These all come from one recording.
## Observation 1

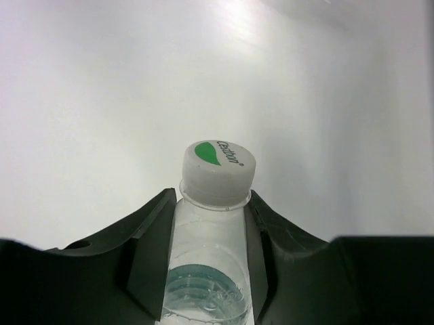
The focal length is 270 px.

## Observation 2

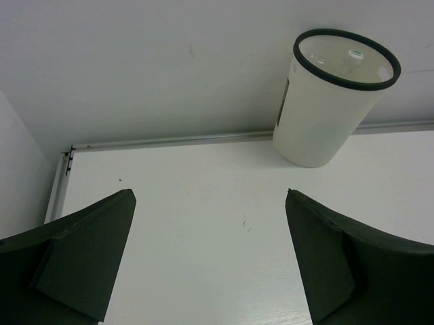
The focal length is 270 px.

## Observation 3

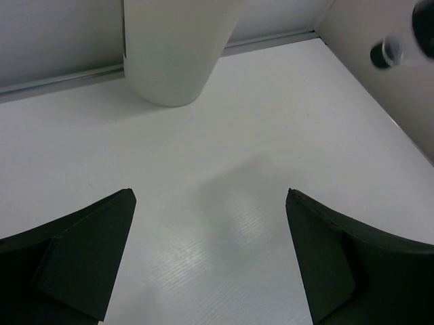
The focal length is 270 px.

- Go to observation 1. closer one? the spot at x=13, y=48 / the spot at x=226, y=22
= spot at x=226, y=22
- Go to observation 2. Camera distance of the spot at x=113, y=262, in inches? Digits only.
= 4.8
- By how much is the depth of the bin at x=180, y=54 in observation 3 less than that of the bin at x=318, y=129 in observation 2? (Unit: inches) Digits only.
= 5.5
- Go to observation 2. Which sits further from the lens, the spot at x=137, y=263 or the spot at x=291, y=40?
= spot at x=291, y=40
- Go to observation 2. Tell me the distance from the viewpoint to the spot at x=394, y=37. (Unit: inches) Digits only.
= 23.0
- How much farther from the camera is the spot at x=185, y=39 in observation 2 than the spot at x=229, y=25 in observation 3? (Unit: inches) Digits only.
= 5.5
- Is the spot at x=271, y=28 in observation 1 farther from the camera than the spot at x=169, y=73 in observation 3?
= no
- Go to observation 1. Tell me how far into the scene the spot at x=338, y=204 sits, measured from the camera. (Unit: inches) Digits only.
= 10.5
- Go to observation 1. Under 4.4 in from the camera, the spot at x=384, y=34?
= no
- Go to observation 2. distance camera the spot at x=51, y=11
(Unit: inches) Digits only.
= 17.2
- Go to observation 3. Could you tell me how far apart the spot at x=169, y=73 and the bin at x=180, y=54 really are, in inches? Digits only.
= 1.8
